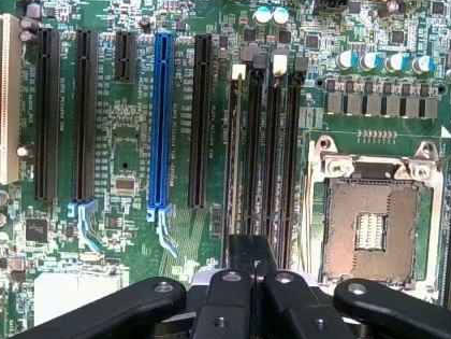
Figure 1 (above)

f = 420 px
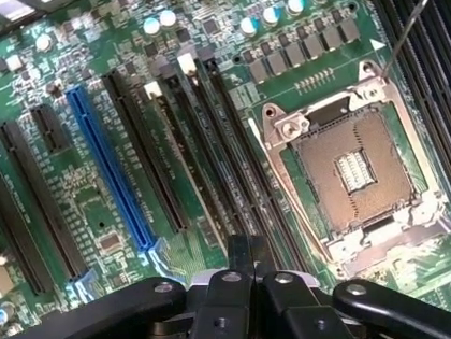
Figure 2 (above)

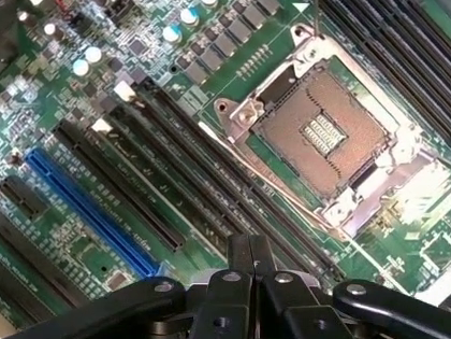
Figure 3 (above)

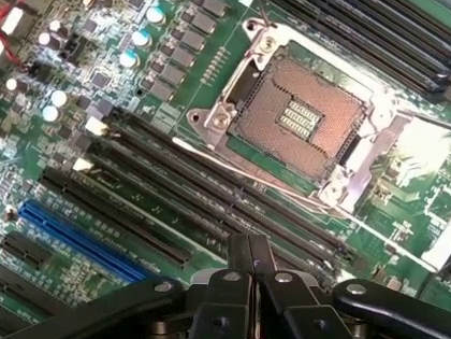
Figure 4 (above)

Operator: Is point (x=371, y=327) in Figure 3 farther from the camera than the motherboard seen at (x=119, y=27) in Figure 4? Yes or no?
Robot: no
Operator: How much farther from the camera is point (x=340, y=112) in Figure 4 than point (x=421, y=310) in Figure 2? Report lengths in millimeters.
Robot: 121 millimeters
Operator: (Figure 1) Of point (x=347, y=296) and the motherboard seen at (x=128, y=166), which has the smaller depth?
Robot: point (x=347, y=296)
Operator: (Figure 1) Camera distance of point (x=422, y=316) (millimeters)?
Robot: 98 millimeters
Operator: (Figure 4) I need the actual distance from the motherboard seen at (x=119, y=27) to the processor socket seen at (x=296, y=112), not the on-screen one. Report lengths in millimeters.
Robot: 104 millimeters
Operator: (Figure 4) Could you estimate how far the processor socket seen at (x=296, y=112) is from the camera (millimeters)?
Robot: 224 millimeters
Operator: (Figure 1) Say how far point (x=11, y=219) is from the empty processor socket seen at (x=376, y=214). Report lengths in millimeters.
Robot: 200 millimeters
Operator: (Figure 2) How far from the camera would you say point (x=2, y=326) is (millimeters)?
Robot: 230 millimeters
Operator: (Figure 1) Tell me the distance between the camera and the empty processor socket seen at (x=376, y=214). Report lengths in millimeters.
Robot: 233 millimeters
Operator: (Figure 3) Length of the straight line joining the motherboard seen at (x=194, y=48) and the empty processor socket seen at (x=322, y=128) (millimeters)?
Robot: 80 millimeters
